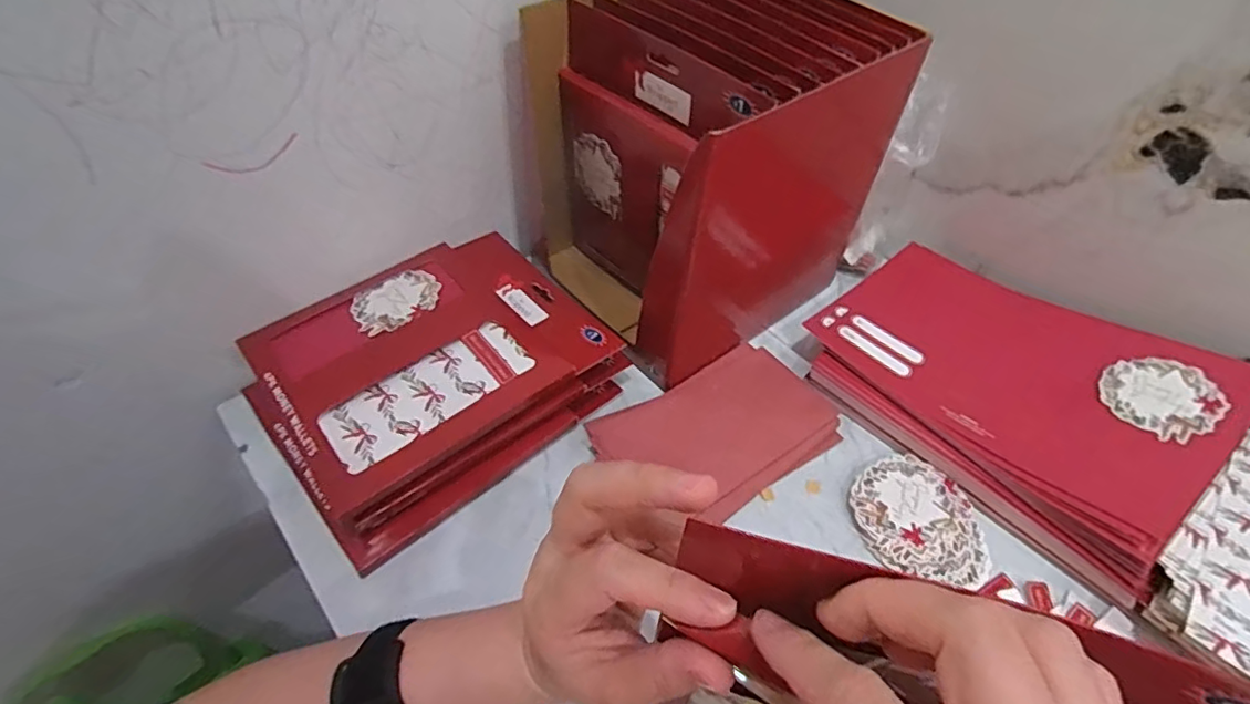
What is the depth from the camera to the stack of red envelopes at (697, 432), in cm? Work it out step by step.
Opposite edges: (598, 458), (782, 364)
Physical span across the view ≈ 16.5 cm
Apparent span = sqrt((782 - 598)^2 + (458 - 364)^2) = 207 px
Focal length ≈ 620 px
Depth = focal length * physical span / apparent span = 620 * 16.5 / 207 = 49.4 cm
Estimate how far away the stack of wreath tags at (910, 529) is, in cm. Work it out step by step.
Opposite edges: (852, 518), (977, 518)
Physical span across the view ≈ 9.1 cm
Apparent span = 977 - 852 = 125 px
Depth = focal length * physical span / apparent span = 620 * 9.1 / 125 = 45.1 cm
